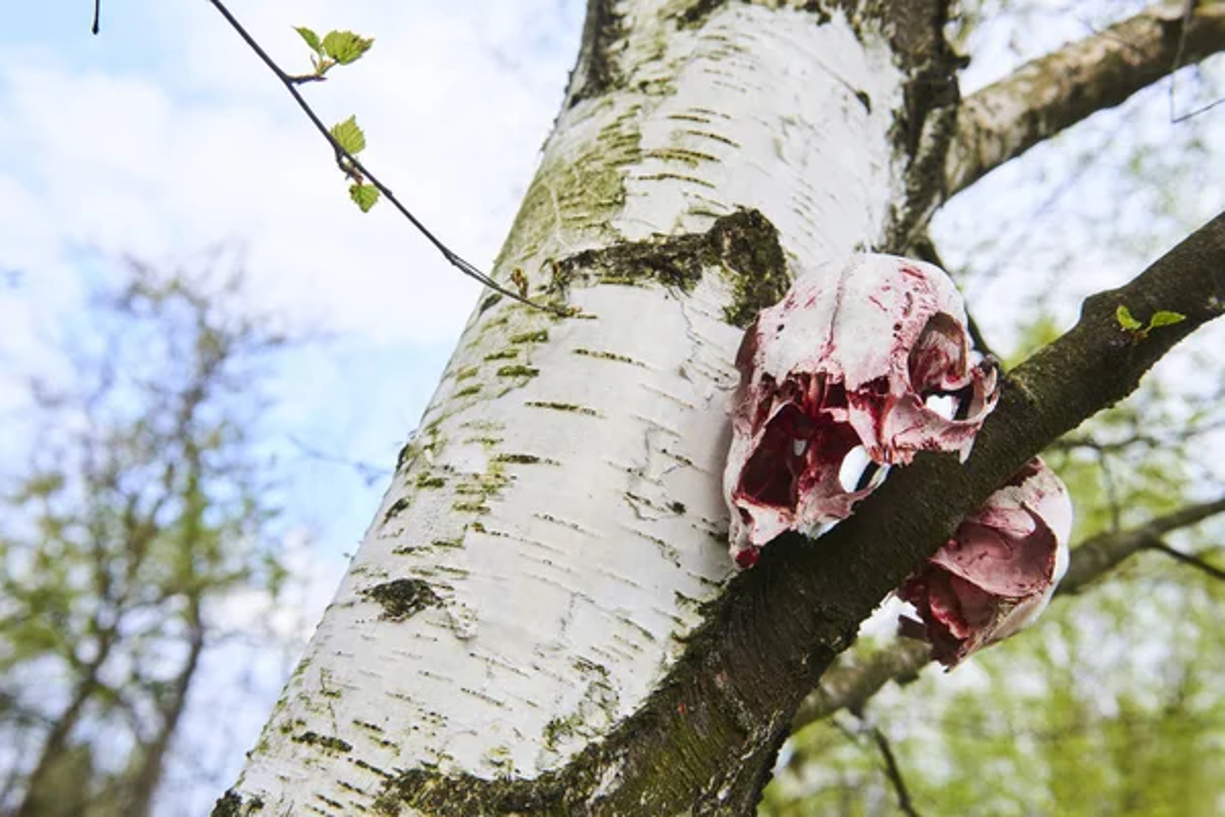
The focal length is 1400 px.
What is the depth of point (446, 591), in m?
0.425
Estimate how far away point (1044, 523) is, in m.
0.456
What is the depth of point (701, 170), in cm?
53.0
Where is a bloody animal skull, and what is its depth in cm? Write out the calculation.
Position in the image: (846, 395)
Edge pixels: (731, 554), (948, 280)
Size in the image = sqrt((948 - 731)^2 + (554 - 280)^2) = 350 px
Actual size: about 10.5 cm
Distance = focal length * actual size / size in the image = 1400 * 10.5 / 350 = 42.0 cm
